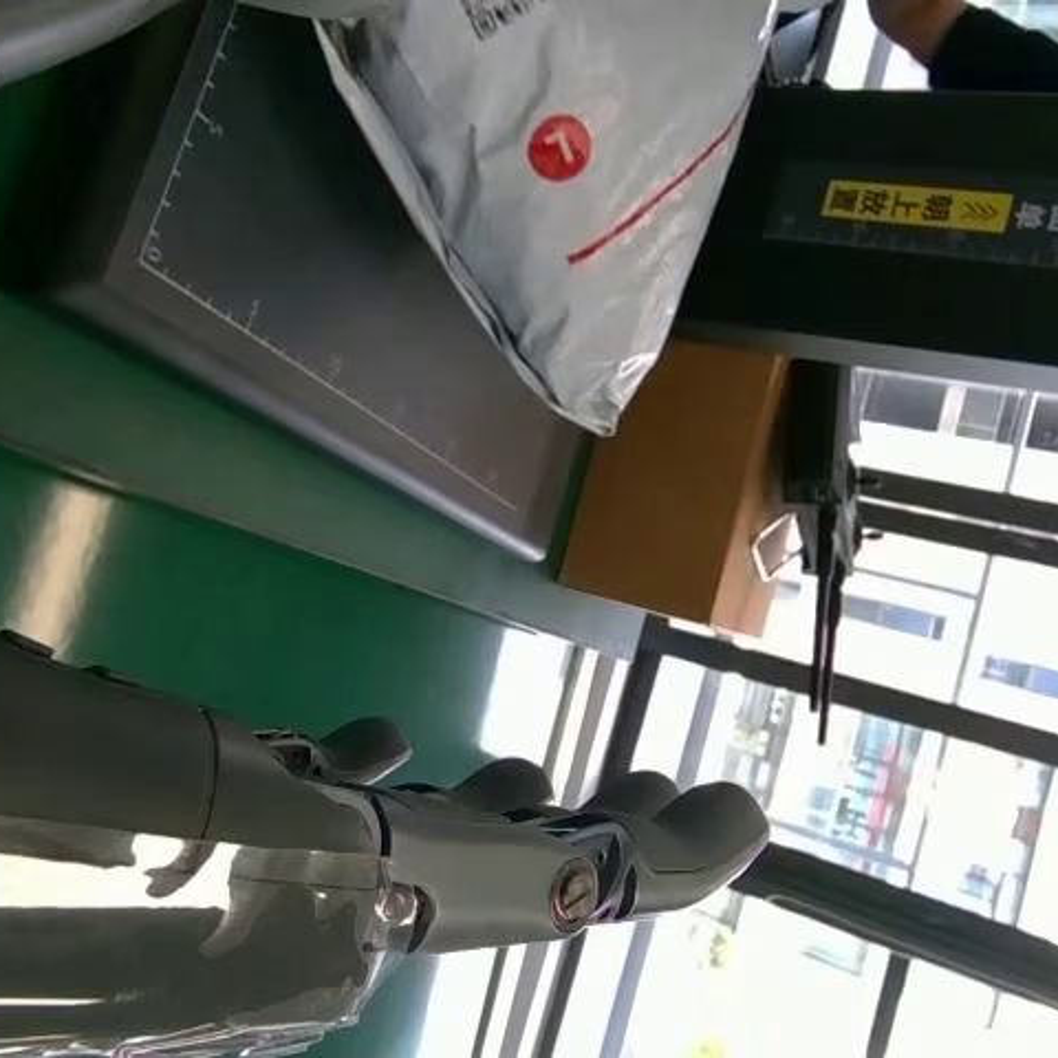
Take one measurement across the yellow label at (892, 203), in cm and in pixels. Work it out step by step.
Actual span ≈ 9.3 cm
Edges: (828, 197), (1010, 215)
Span in the image = √((1010 − 828)² + (215 − 197)²) = 183 px
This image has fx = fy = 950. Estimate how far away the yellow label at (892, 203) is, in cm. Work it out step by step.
Distance = focal length × actual span ÷ span in the image = 950 × 9.3 ÷ 183 = 48.3 cm
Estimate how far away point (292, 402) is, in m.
0.357
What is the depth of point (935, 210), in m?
0.502
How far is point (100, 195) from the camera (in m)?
0.272
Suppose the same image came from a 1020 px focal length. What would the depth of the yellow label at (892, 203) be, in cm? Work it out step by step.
Distance = focal length × actual span ÷ span in the image = 1020 × 9.3 ÷ 183 = 51.8 cm
